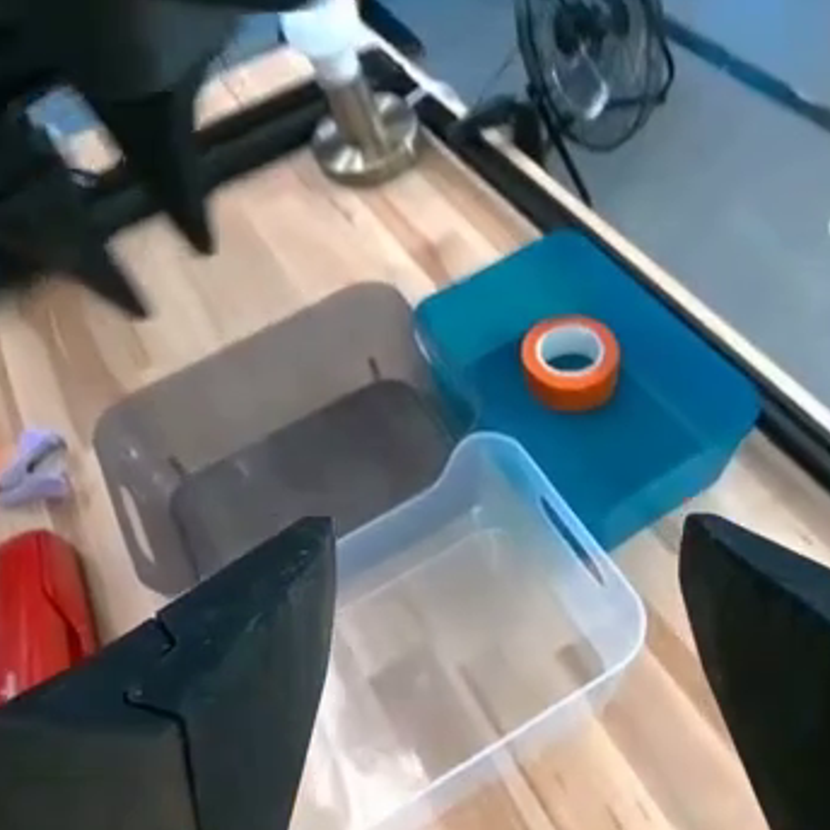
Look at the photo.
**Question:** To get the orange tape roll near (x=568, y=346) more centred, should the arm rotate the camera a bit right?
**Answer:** yes

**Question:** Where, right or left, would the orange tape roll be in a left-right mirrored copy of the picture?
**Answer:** left

